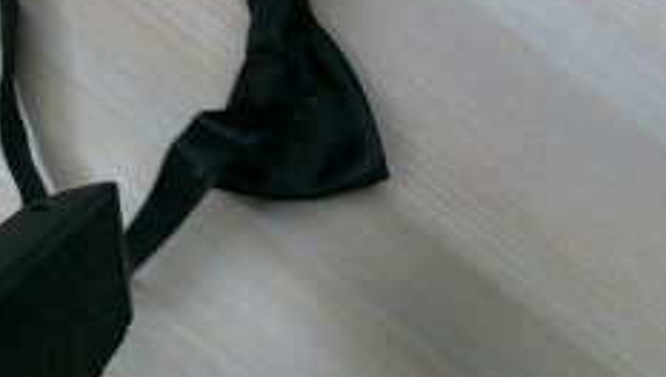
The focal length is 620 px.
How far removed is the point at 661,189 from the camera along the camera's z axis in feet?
0.514

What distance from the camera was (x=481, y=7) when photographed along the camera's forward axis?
0.162 m

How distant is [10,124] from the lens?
170 millimetres

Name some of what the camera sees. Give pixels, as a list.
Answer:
- bow tie [275, 38]

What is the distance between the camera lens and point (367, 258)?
6.42 inches

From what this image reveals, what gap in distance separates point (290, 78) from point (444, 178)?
49 millimetres

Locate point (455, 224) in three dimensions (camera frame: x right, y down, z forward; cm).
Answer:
(3.2, 0.9, 16.1)

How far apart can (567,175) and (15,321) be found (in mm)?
133

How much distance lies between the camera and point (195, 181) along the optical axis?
0.137 m

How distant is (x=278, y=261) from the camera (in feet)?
0.542

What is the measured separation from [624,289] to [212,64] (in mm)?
123

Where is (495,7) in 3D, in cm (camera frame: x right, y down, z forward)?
(4.4, -4.9, 16.2)

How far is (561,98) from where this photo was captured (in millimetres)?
160

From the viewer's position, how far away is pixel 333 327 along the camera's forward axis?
0.536ft

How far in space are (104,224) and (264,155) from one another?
0.238ft
